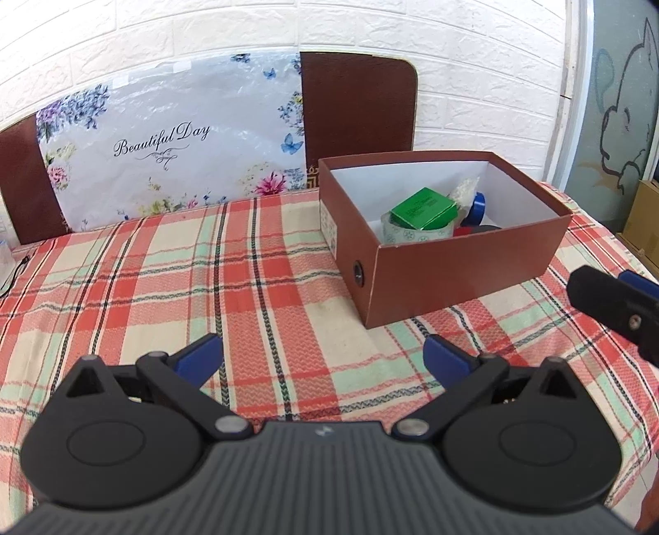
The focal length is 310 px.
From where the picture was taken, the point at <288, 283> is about 0.344 meters away.
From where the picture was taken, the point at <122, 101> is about 0.361 meters away.
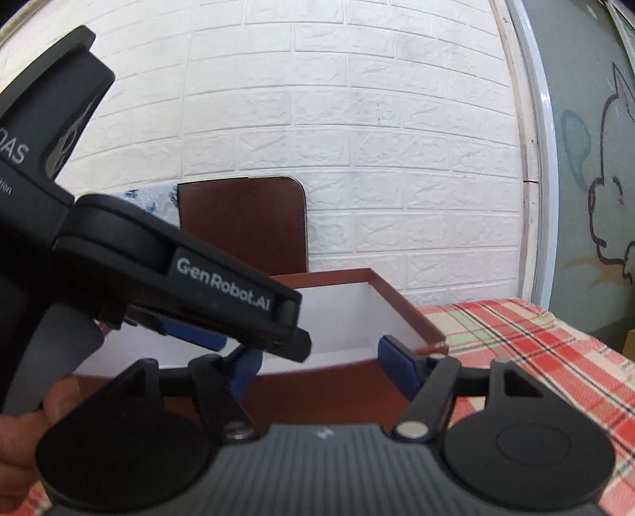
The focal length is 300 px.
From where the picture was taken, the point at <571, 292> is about 0.599 meters away.
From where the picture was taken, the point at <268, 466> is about 0.045 meters away.
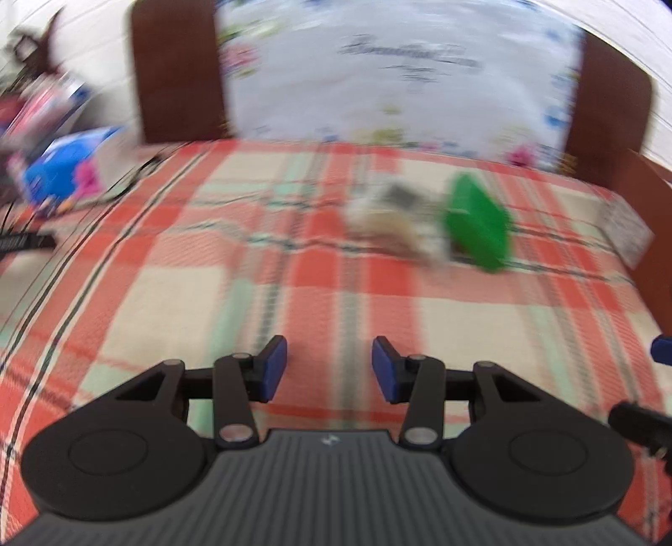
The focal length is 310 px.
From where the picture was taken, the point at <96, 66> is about 0.328 meters away.
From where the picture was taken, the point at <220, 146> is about 0.369 meters away.
